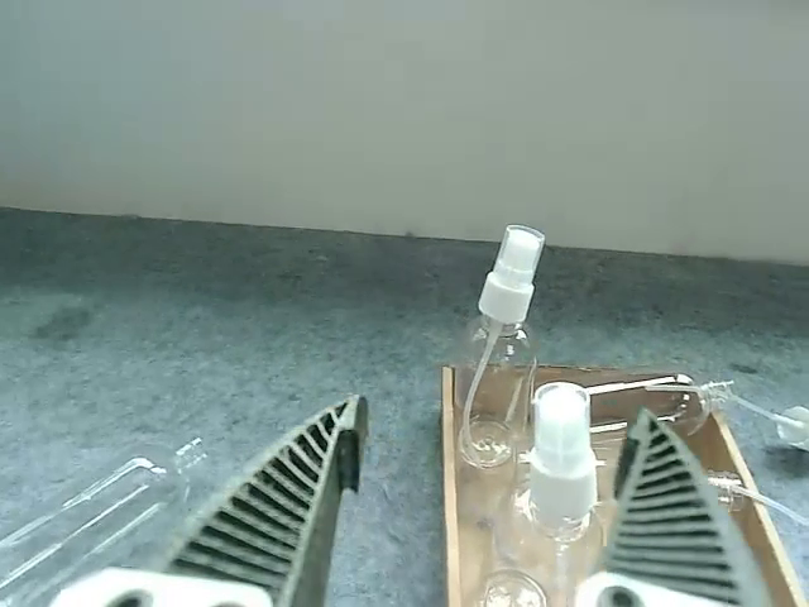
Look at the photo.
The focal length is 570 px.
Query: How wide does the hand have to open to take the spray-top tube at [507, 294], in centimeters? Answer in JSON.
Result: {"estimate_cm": 1.8}
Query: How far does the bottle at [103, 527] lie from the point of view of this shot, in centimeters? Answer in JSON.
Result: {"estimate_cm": 29.4}
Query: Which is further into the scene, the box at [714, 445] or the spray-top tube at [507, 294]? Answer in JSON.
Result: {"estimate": "box"}
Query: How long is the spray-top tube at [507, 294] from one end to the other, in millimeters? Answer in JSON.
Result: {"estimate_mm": 44}
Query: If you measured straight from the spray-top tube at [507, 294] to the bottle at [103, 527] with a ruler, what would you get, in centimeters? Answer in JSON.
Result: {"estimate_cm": 23.9}
